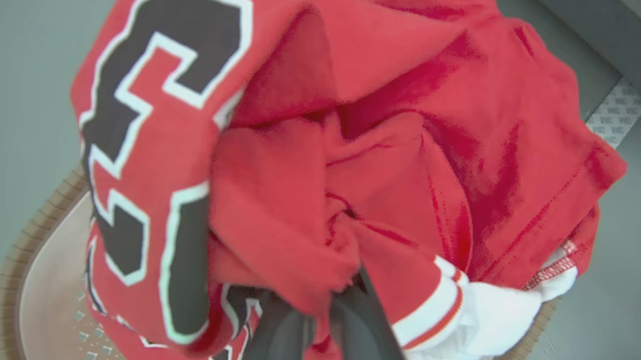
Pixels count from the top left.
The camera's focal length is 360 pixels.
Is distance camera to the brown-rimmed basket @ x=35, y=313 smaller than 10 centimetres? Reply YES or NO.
NO
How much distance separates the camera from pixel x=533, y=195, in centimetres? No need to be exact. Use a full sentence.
The distance from the camera to pixel x=533, y=195 is 19 centimetres.
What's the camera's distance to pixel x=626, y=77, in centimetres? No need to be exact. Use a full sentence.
The depth of pixel x=626, y=77 is 35 centimetres.
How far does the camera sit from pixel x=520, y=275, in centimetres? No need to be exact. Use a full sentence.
Relative to the camera, pixel x=520, y=275 sits at a depth of 19 centimetres.
